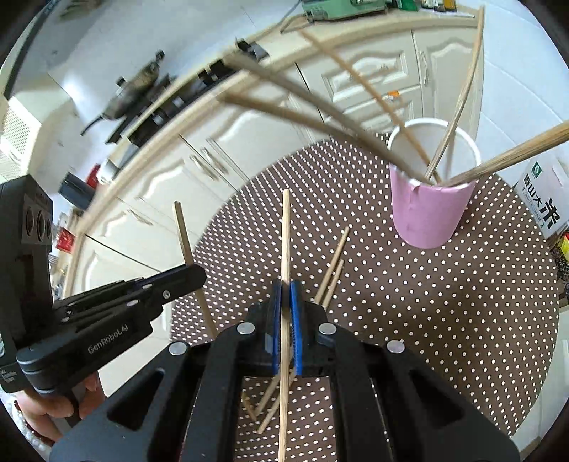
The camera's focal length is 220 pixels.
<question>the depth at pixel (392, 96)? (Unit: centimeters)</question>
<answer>approx. 57.0 cm</answer>
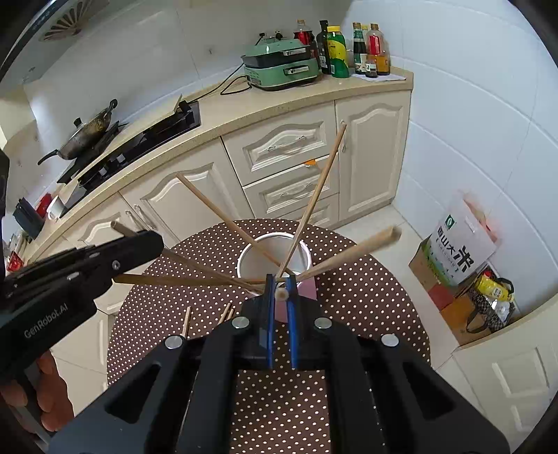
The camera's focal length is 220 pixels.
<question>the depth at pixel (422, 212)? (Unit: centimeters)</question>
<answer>approx. 95.6 cm</answer>
